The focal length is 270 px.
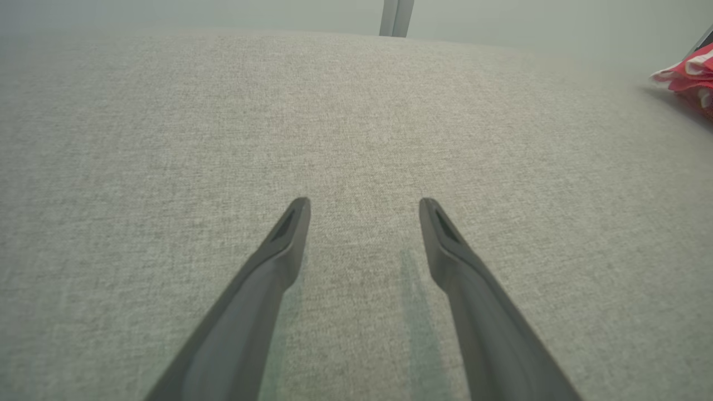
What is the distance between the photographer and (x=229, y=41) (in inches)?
9.32

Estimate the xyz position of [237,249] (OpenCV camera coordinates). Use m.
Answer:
(-0.048, 0.022, 0.109)

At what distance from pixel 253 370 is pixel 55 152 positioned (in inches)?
6.05

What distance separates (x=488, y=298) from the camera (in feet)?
0.226

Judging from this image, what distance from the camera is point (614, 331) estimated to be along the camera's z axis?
111mm

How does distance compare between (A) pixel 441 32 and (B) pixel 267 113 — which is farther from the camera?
(A) pixel 441 32

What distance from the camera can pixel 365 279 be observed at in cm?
10.9

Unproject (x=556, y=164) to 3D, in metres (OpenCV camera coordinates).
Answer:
(0.128, -0.019, 0.172)

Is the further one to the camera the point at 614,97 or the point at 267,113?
the point at 614,97

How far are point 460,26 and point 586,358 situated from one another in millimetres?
734

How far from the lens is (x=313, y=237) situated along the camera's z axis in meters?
0.117

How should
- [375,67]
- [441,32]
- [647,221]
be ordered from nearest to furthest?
[647,221] → [375,67] → [441,32]

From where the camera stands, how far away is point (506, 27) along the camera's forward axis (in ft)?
2.211

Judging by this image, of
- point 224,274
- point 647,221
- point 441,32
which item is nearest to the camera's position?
point 224,274

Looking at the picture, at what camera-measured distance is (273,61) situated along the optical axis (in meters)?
0.217

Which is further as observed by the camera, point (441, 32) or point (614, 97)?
point (441, 32)

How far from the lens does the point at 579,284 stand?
0.398ft

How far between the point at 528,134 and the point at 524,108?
1.52 inches

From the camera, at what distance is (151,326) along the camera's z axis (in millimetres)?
88

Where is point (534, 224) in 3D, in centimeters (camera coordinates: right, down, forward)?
(9.1, 1.6, 13.9)

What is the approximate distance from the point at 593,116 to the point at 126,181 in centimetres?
33.3

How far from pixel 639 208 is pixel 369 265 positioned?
175 mm
